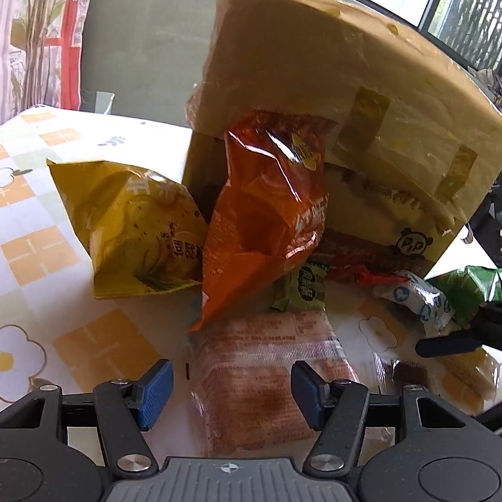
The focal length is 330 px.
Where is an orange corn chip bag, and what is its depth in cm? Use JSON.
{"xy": [263, 216], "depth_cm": 14.9}
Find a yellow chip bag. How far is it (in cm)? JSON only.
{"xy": [136, 230], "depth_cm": 16.4}
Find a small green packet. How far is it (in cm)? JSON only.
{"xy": [300, 286], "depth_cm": 25.7}
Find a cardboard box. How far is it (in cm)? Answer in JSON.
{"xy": [368, 103], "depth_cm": 19.6}
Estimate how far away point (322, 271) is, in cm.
28.0
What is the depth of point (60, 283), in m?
0.218
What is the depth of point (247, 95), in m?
0.200
